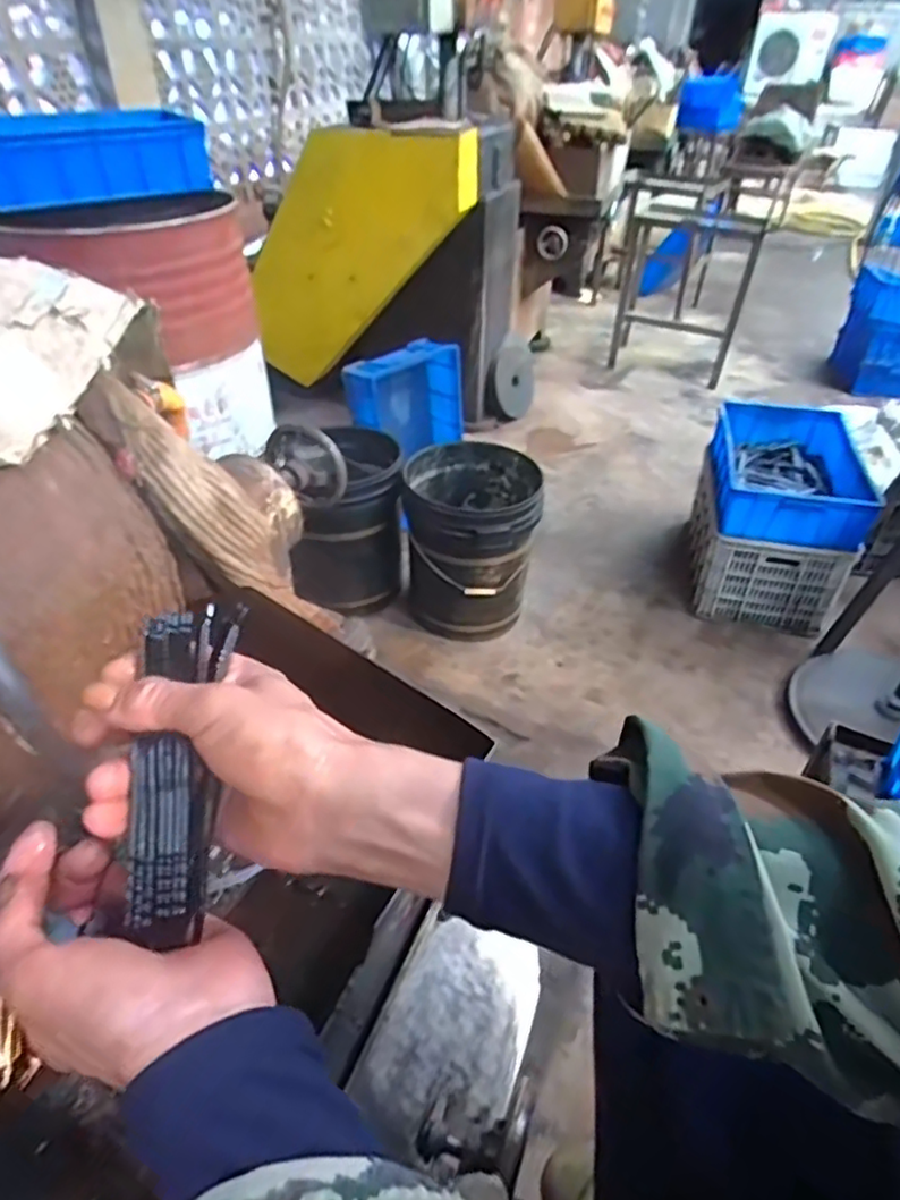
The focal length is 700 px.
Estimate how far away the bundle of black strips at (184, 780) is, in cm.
33.1
